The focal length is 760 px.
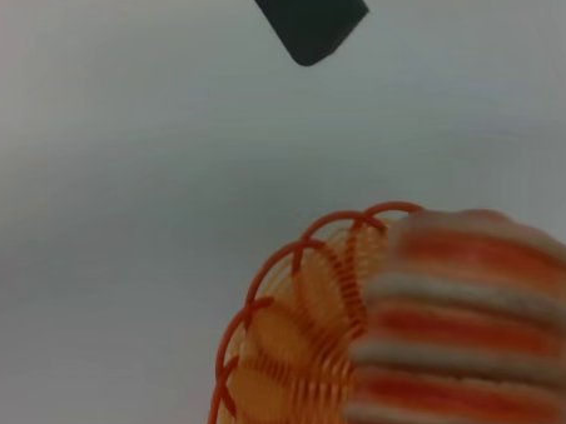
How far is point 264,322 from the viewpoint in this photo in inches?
11.09

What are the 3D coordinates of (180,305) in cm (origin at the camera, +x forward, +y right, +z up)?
(30.6, -4.1, -3.8)

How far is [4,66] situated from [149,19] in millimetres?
71

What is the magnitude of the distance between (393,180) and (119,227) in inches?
4.80

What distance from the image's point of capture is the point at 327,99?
0.36 meters

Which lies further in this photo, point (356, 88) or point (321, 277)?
point (356, 88)

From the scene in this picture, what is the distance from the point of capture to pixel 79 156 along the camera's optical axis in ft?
1.09

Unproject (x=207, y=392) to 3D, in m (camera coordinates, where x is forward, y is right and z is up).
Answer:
(0.291, -0.029, -0.069)

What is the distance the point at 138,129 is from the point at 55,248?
6.6cm

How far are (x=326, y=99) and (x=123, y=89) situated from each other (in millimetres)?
94

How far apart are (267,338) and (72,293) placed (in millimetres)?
83

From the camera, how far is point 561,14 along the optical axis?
0.40m

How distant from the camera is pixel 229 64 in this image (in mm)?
363

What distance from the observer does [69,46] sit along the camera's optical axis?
0.36 meters

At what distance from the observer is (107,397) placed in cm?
28.6

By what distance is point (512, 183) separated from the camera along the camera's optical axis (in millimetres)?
346

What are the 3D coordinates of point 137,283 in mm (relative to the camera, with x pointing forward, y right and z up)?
(308, -59, -29)

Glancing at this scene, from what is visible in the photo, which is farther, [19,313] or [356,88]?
[356,88]

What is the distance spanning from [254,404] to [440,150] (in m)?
0.15

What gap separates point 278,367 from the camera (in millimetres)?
283

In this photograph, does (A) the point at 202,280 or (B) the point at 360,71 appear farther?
(B) the point at 360,71
